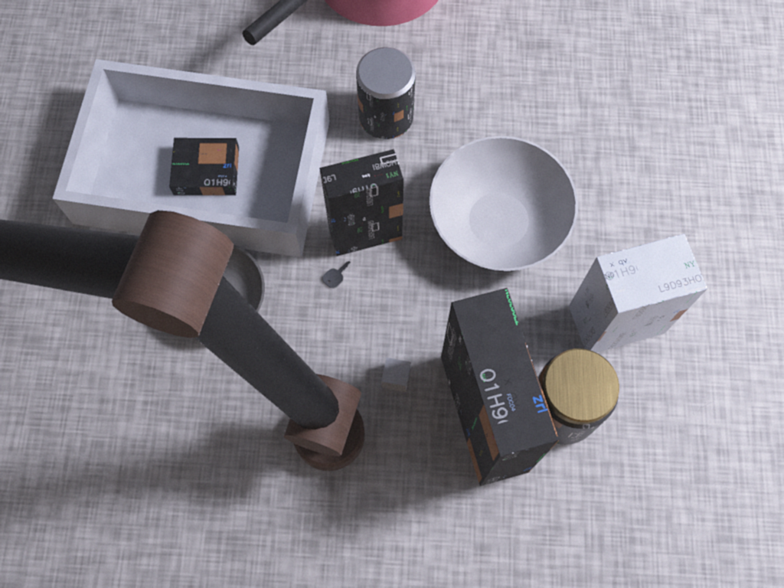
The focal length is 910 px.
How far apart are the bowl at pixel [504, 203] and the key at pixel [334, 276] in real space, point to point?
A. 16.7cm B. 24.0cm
B
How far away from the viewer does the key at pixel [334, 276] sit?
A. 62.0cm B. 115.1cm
B
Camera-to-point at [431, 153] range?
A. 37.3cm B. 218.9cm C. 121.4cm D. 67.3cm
C
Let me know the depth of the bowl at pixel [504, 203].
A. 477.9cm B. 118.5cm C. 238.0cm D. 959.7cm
B
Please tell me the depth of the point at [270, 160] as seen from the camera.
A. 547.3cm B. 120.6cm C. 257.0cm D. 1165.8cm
B
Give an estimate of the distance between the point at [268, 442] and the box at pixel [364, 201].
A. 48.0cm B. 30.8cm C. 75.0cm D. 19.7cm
B
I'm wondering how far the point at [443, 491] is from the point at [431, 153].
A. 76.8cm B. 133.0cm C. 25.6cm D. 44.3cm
D
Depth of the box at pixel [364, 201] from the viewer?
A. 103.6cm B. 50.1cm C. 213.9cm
A
